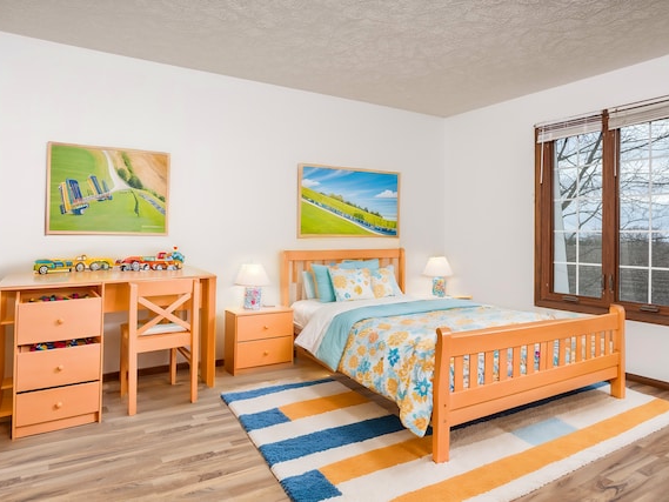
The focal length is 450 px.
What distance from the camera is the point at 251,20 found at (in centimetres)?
303

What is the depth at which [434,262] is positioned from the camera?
518 centimetres

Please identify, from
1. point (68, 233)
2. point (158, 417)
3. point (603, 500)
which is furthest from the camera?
point (68, 233)

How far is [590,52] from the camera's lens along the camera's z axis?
11.4 ft

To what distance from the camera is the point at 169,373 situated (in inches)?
147

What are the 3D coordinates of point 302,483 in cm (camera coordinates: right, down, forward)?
(-15, 111, 213)

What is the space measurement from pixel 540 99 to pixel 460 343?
326 cm

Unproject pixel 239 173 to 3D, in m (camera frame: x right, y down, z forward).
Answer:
(-0.90, -0.74, 4.24)

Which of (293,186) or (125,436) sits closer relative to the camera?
(125,436)

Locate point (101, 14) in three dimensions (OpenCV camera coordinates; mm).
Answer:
(-1553, -1577, 2996)

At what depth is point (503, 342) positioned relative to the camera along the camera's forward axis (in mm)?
2570

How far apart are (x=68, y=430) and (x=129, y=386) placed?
0.40m

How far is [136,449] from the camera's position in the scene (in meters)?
2.50

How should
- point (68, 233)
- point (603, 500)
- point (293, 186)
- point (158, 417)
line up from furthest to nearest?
point (293, 186)
point (68, 233)
point (158, 417)
point (603, 500)

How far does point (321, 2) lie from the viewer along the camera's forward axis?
2786mm

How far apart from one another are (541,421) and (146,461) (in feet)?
7.82

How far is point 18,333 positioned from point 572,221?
4.55 metres

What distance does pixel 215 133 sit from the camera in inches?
162

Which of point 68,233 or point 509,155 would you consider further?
point 509,155

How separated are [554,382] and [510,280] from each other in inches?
84.0

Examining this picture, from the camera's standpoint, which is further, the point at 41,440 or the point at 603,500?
the point at 41,440

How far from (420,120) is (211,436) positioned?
422cm

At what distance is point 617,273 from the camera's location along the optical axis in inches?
154
